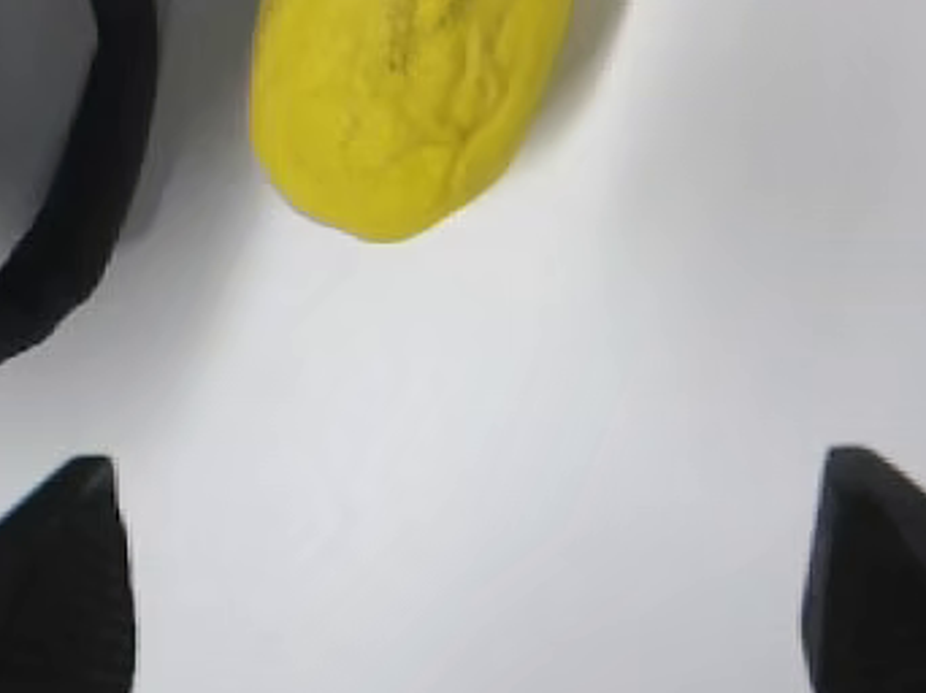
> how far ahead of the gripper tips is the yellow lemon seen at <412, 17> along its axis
about 0.083 m
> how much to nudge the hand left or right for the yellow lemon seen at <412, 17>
left by 0.005 m
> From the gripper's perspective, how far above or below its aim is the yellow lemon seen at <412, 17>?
up by 0.028 m
